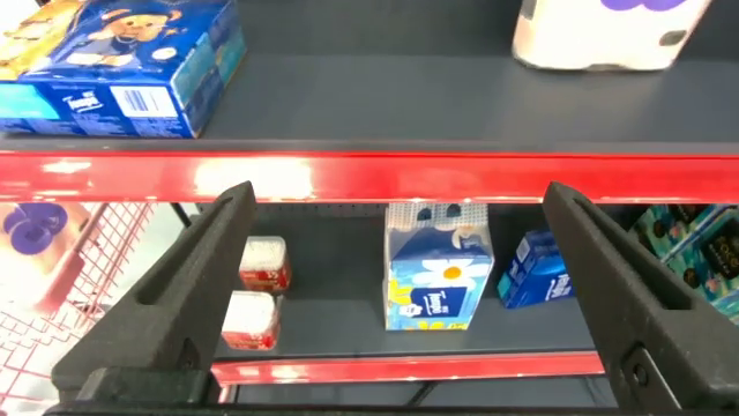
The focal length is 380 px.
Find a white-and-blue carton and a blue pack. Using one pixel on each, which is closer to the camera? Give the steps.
White-and-blue carton: pixel (439, 272), depth ≈ 49.9 cm
Blue pack: pixel (537, 272), depth ≈ 57.6 cm
Compare the depths: 49.9 < 57.6
Closer to the camera: white-and-blue carton
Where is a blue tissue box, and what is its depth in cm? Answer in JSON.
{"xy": [127, 52], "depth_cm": 26.9}
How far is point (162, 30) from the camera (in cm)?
29.4
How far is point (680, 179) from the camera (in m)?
0.296
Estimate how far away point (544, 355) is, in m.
0.609
